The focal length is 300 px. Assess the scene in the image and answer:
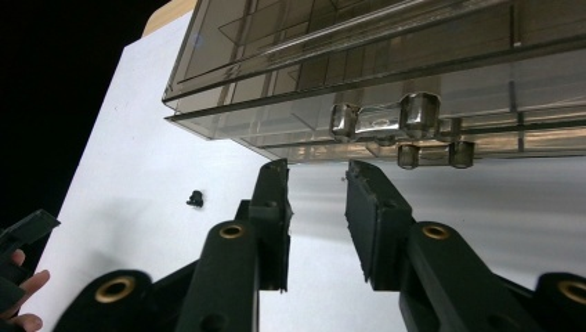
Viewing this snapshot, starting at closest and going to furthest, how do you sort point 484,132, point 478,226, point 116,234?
point 484,132 → point 478,226 → point 116,234

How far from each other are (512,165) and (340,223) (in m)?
0.10

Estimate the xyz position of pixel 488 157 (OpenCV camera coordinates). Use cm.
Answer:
(9.8, -0.4, 14.8)

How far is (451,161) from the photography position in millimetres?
146

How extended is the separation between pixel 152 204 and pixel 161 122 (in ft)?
0.36

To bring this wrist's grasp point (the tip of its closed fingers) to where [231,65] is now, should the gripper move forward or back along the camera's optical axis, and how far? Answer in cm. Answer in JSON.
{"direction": "forward", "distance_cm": 1.9}

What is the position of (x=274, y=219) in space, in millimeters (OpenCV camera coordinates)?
(-4, 13, 73)

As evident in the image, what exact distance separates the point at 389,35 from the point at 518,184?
10.6 centimetres

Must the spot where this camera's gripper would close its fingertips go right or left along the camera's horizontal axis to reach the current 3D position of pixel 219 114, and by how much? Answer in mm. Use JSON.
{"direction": "left", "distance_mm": 43}

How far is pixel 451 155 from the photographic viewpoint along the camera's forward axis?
145 mm

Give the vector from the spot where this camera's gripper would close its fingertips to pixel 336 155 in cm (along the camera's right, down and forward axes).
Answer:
(1.9, -1.3, 7.7)

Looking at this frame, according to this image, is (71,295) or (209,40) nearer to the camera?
(209,40)

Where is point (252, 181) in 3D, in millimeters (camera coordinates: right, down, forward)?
(-33, 14, 251)

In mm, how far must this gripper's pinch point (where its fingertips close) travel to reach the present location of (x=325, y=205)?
92

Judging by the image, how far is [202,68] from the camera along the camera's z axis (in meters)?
0.17

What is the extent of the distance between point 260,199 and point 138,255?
0.991 ft

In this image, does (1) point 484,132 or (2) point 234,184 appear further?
(2) point 234,184

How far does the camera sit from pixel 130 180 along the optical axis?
38.4 centimetres

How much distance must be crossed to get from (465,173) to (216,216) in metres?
0.20

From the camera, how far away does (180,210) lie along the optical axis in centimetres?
29.8

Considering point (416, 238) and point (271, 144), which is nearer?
point (416, 238)

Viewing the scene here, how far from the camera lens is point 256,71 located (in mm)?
119

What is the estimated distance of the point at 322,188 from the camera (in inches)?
8.13

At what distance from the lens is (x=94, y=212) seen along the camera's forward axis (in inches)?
16.52

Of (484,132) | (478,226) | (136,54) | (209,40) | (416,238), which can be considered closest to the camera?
(416,238)

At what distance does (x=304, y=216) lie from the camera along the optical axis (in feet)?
0.68
